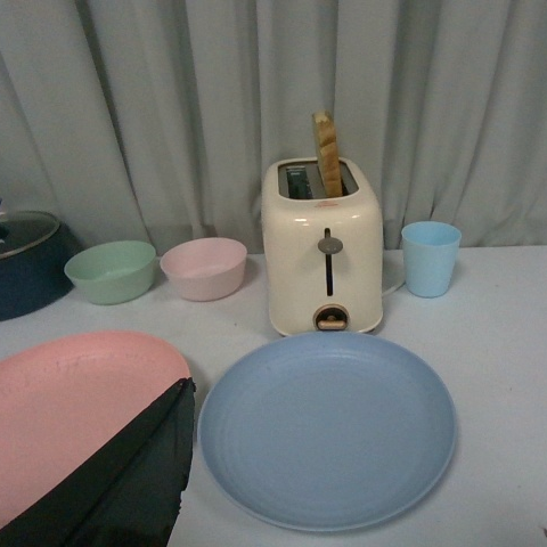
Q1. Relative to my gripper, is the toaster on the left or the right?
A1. Left.

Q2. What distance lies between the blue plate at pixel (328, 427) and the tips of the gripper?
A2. Around 334 mm.

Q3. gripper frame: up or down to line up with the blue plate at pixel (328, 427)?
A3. Down.

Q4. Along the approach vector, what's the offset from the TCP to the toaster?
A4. Around 325 mm.

